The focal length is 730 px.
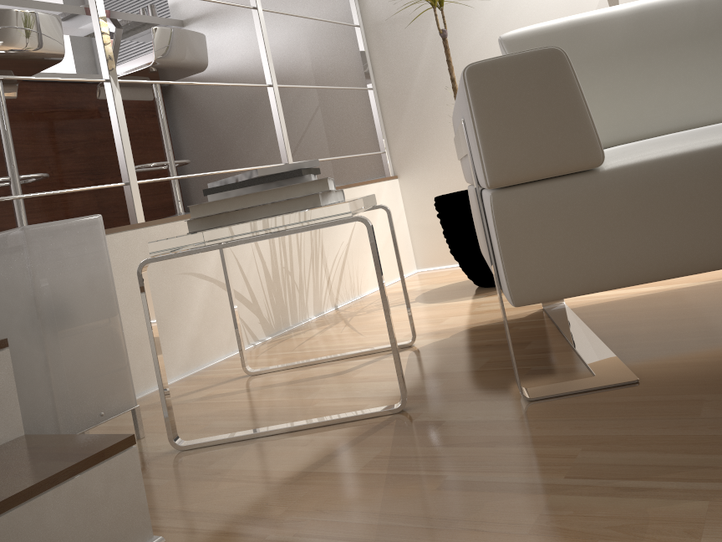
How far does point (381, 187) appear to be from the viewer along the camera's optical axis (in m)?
3.21

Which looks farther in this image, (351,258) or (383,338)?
(351,258)

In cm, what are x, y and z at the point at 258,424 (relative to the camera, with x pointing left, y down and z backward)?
(20, 30, -153)

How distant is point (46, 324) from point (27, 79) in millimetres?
740

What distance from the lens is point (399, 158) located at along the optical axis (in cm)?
333

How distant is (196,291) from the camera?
7.26ft

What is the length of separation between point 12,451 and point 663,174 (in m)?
1.04

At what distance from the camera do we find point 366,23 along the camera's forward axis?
10.7 ft

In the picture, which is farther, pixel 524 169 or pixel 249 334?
pixel 249 334

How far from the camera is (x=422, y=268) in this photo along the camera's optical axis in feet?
11.1

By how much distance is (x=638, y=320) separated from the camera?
170cm

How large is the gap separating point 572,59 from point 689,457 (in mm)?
1035

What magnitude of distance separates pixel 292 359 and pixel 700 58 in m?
1.29

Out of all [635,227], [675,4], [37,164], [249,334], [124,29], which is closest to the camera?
[635,227]

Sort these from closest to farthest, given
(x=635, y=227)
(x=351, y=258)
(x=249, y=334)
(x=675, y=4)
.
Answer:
1. (x=635, y=227)
2. (x=675, y=4)
3. (x=249, y=334)
4. (x=351, y=258)

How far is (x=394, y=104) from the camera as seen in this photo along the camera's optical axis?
328cm

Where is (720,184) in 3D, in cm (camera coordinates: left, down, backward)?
(-54, -13, -109)

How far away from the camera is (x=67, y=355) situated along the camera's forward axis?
4.82ft

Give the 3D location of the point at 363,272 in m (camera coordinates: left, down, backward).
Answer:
(-0.01, 0.00, -3.01)

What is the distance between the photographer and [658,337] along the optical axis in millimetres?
1532

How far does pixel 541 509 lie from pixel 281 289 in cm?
171

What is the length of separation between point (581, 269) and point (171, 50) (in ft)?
8.26

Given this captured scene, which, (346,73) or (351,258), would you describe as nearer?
(351,258)
